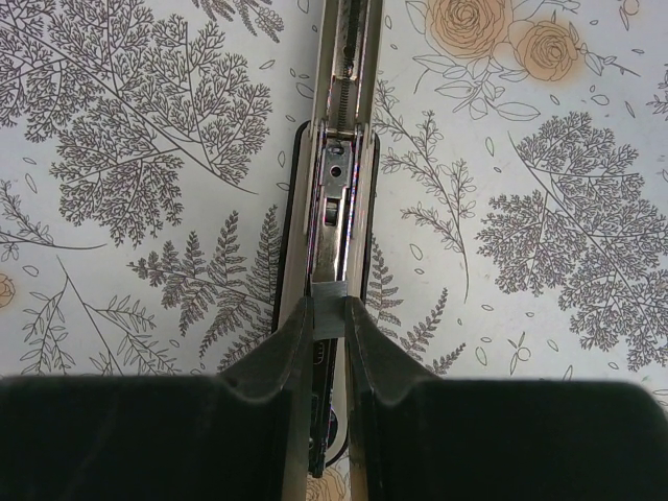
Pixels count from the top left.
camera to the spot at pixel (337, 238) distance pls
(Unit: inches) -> 6.3 inches.
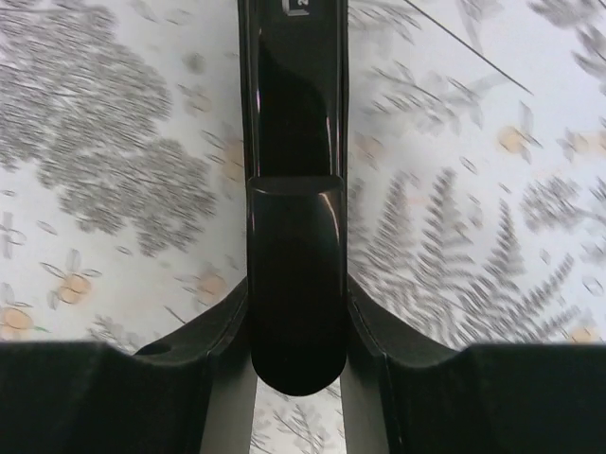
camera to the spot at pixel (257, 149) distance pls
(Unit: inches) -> 4.2 inches.
